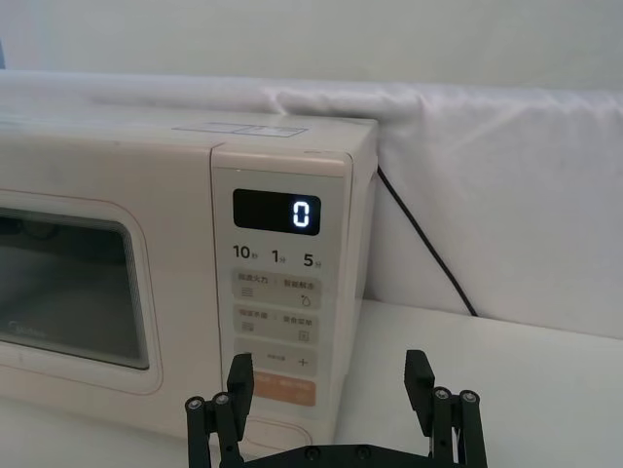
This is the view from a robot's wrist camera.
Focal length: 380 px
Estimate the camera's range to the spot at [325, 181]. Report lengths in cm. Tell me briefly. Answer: The depth is 20.9 centimeters.
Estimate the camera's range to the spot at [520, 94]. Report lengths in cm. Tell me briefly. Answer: The depth is 43.0 centimeters.
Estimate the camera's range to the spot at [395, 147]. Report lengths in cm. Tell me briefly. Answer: The depth is 47.2 centimeters.
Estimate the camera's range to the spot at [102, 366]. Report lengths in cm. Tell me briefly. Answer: The depth is 30.6 centimeters.
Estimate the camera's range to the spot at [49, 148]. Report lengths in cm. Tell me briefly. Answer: The depth is 23.9 centimeters.
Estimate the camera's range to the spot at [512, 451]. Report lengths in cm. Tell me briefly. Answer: The depth is 33.2 centimeters.
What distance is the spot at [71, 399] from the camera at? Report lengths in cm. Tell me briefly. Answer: About 32.5 centimeters.
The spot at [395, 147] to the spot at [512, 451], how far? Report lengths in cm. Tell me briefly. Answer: It comes to 33.6 centimeters.
